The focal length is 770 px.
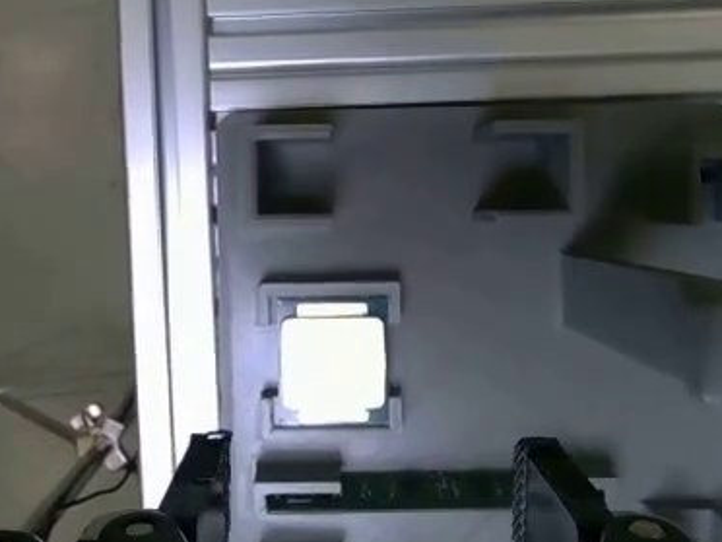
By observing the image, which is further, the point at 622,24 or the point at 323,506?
the point at 622,24

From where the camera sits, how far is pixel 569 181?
0.283 m

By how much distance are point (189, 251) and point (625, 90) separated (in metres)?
0.194

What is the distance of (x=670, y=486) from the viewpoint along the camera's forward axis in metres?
0.335

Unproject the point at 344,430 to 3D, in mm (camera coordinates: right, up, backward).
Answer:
(-7, -64, -312)

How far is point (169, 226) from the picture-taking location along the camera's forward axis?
0.318m

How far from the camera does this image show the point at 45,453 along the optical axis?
3.838 feet

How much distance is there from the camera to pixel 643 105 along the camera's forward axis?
321 mm

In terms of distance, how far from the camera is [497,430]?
326 millimetres

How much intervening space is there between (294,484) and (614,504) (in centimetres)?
13.7

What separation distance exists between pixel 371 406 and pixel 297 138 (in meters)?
0.110

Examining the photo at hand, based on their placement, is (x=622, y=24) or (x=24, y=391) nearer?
(x=622, y=24)

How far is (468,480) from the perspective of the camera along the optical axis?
31.9 cm

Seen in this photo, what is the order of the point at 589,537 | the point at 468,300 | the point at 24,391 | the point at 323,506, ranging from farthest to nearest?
the point at 24,391 > the point at 468,300 > the point at 323,506 > the point at 589,537

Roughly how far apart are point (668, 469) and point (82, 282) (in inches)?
39.10

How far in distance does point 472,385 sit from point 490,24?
149mm

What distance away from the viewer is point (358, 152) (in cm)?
31.1

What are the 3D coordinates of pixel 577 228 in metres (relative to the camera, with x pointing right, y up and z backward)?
(0.088, 0.018, -0.322)

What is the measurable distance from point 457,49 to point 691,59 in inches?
3.86

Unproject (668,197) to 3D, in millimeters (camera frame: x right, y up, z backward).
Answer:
(117, 29, -302)

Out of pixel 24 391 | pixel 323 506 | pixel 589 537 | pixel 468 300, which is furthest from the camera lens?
pixel 24 391

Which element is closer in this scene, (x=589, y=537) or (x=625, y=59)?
(x=589, y=537)

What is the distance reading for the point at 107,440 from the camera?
30.77 inches
